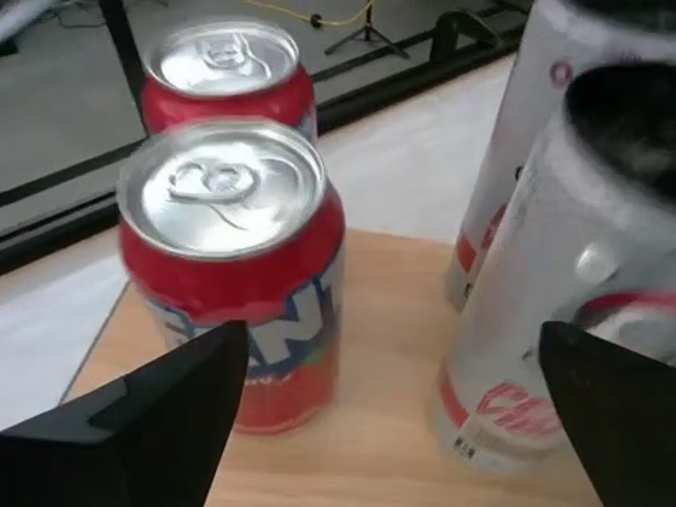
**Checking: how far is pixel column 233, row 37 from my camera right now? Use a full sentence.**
The camera is separated from pixel column 233, row 37 by 17.6 centimetres.

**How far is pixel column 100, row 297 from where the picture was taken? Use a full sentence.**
Along the camera's viewing axis, pixel column 100, row 297 is 29.6 centimetres out.

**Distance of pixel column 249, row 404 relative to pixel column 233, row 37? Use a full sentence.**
The distance separating pixel column 233, row 37 and pixel column 249, row 404 is roughly 13.7 centimetres.

